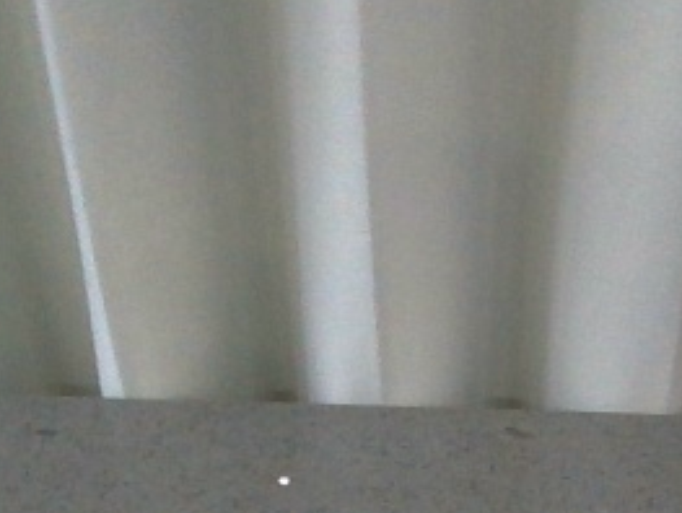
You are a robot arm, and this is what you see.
farther from viewpoint the spot at (250, 389) vs the spot at (582, 480) = the spot at (250, 389)
real distance the spot at (364, 262) to the spot at (558, 405) = 16.3 cm
depth offset the spot at (558, 405) relative to the spot at (522, 24) = 8.8 cm
depth reading for the spot at (76, 361) = 71.0 cm
distance camera to the spot at (364, 262) = 60.6 cm
the spot at (348, 216) camera depth = 59.9 cm
